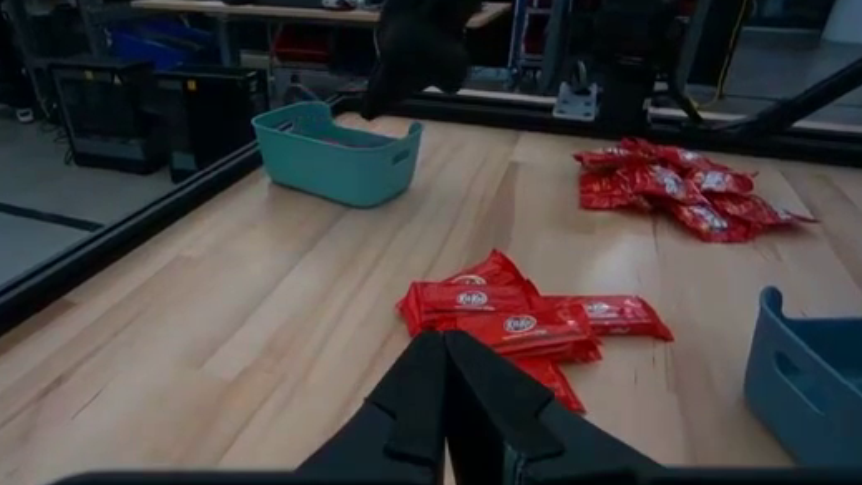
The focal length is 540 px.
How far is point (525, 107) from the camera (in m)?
0.71
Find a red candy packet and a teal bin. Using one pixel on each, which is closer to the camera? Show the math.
Red candy packet: at (623, 316), depth ≈ 33.5 cm
Teal bin: at (346, 165), depth ≈ 46.6 cm
Depths: 33.5 < 46.6
Closer: red candy packet
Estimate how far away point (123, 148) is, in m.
2.67
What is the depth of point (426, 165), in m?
0.58
